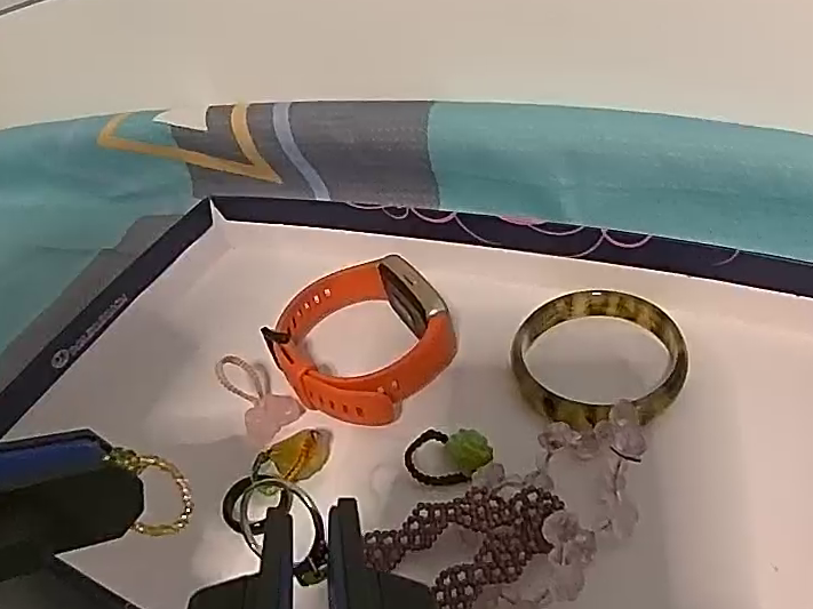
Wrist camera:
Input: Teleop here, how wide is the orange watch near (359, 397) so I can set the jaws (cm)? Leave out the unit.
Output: 6.2
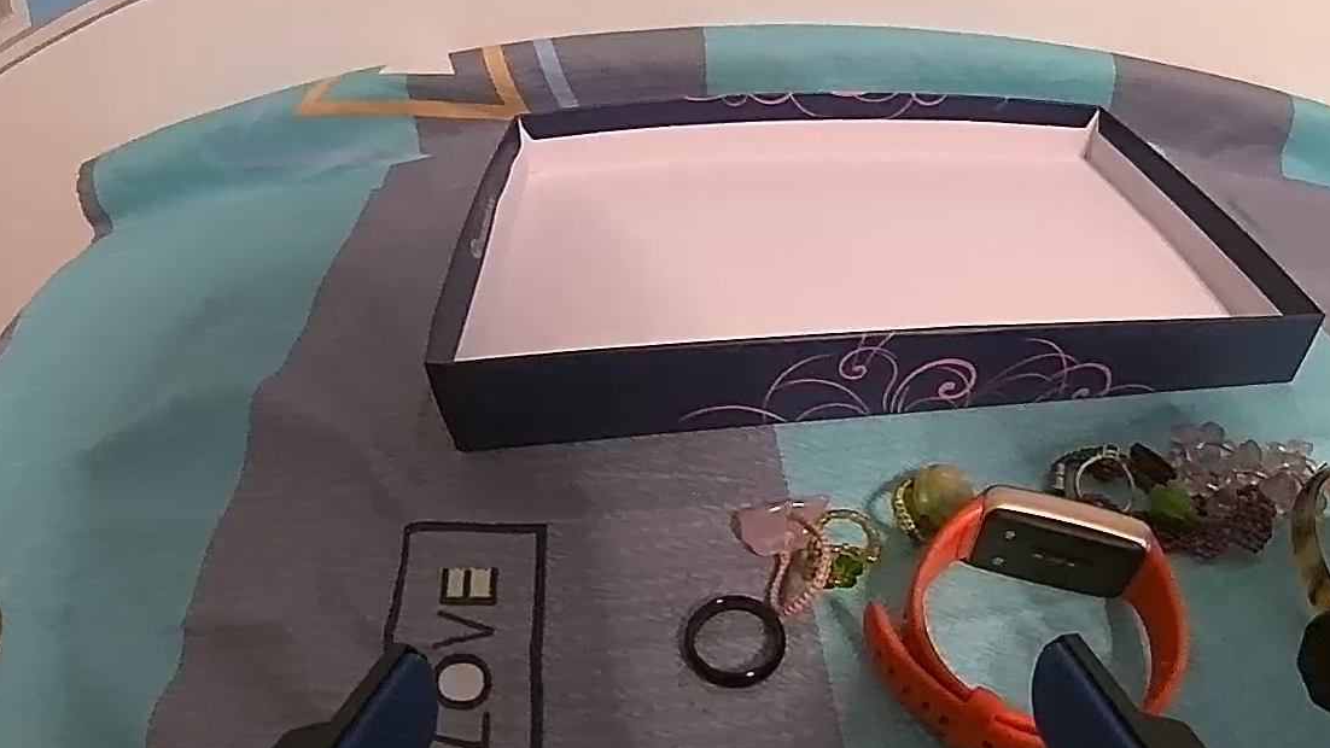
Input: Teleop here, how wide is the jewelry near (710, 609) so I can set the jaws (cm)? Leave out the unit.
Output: 2.3
